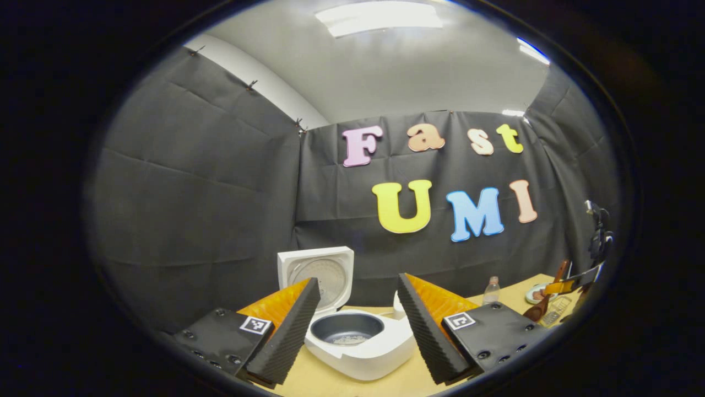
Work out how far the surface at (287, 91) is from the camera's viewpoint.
2.13 m
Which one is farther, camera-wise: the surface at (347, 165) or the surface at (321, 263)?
The surface at (347, 165)
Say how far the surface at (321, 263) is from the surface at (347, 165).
0.86 m
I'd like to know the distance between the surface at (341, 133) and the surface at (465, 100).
2.31 m
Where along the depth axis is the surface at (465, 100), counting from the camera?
1.93 m
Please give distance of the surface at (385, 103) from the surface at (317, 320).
3.21 m
